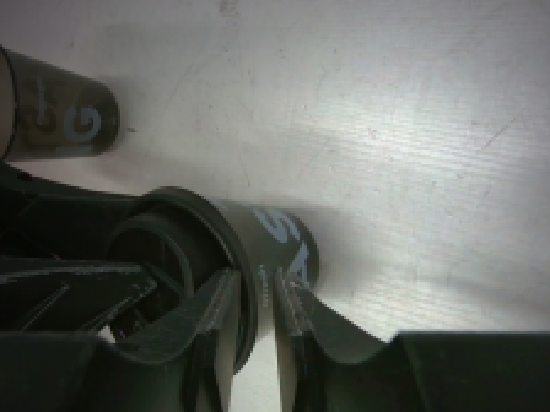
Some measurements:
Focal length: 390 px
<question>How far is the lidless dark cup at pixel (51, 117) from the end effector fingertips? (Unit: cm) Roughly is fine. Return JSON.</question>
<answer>{"value_cm": 20}</answer>
